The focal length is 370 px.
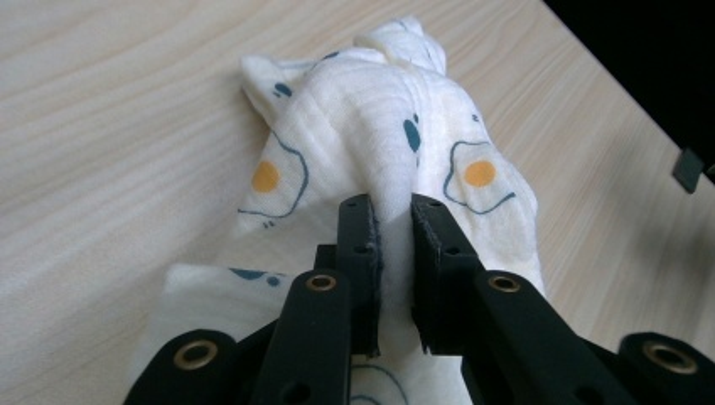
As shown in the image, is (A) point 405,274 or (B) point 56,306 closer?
(A) point 405,274

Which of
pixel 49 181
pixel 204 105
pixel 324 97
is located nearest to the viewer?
pixel 324 97

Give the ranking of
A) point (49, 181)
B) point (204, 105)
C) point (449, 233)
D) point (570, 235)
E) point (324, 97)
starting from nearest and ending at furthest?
point (449, 233)
point (324, 97)
point (49, 181)
point (204, 105)
point (570, 235)

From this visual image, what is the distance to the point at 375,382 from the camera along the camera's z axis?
0.087m

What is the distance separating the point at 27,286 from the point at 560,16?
41.3 cm

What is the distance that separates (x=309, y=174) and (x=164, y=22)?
123 mm

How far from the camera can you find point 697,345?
223 mm

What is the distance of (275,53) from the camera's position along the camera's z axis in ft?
0.606

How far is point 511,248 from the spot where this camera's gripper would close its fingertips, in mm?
41

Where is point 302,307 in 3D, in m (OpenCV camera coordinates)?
(-0.010, 0.018, 0.064)

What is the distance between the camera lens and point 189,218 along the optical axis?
13.9cm

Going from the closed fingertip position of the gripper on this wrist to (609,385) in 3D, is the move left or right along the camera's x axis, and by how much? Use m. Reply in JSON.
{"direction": "right", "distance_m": 0.023}

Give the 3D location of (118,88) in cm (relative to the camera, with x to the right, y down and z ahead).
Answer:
(-9.6, -4.6, 14.7)

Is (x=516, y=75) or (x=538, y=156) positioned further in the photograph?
(x=516, y=75)

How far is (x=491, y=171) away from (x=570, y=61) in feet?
0.778

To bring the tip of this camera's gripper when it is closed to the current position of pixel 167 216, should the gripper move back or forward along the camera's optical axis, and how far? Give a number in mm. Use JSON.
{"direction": "forward", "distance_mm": 23}

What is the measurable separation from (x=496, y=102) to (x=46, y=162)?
235mm

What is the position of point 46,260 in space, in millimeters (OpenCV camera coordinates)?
(-100, 19, 117)

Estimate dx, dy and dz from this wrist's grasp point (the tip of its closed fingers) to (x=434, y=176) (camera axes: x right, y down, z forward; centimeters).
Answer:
(1.6, -1.6, 0.7)

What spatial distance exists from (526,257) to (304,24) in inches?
6.48

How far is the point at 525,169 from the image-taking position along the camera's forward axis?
0.735 ft

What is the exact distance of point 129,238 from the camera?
128mm

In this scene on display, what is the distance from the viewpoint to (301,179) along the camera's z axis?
0.343ft

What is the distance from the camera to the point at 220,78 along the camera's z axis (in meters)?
0.167

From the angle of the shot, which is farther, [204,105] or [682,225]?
[682,225]

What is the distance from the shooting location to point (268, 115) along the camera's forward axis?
158 millimetres

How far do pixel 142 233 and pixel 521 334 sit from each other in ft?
0.416
